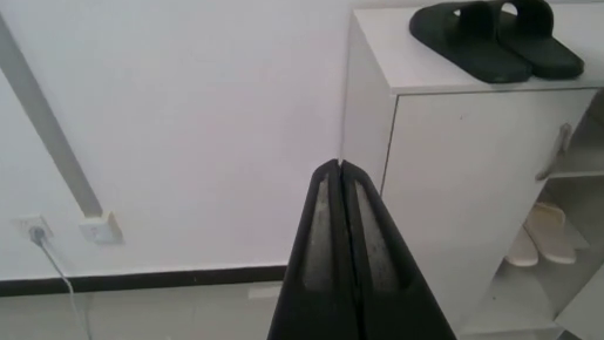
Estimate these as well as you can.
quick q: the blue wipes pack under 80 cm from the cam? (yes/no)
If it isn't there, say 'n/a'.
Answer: n/a
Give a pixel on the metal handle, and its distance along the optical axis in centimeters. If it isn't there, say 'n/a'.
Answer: (556, 149), 53.9 cm
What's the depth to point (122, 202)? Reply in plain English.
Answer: Judging by eye, point (122, 202) is 93.7 cm from the camera.
